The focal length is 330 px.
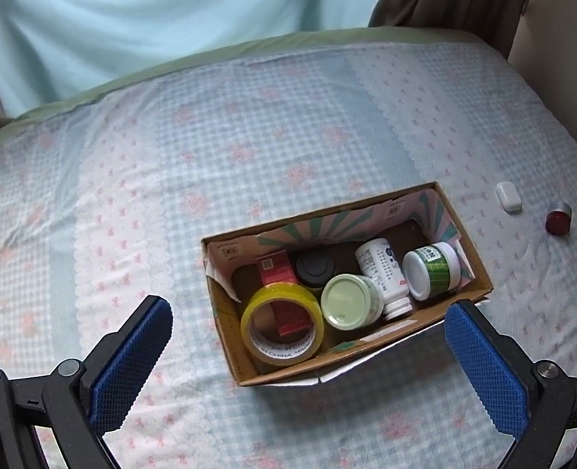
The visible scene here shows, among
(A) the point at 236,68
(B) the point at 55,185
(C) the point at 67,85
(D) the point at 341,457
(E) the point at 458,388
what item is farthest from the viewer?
(C) the point at 67,85

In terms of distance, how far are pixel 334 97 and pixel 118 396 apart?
0.626 m

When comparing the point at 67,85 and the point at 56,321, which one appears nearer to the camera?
the point at 56,321

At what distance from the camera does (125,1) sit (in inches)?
25.36

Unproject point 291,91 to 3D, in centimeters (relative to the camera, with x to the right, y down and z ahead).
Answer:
(0.3, -28.3, 60.3)

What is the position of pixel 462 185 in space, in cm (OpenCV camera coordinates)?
(30.5, -8.2, 50.8)

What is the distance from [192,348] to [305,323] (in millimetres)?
161

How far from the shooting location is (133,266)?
0.459m

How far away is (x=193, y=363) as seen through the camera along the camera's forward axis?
0.400 metres

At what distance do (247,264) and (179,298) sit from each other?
0.111 m

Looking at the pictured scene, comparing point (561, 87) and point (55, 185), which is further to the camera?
point (561, 87)

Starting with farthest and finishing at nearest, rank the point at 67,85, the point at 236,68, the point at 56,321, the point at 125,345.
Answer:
the point at 67,85 > the point at 236,68 > the point at 56,321 > the point at 125,345

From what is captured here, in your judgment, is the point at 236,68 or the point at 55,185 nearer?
the point at 55,185

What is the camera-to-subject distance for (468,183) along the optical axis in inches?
20.09

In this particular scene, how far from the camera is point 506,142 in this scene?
54.6 cm

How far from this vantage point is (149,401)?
0.374 meters

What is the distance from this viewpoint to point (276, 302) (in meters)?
0.393

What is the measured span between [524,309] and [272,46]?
0.755 metres

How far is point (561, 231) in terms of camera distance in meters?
0.440

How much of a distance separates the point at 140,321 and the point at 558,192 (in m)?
0.726

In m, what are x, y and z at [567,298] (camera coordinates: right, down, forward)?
(0.480, 0.126, 0.402)

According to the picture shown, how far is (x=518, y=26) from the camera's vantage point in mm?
698

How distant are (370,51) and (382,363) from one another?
658 mm
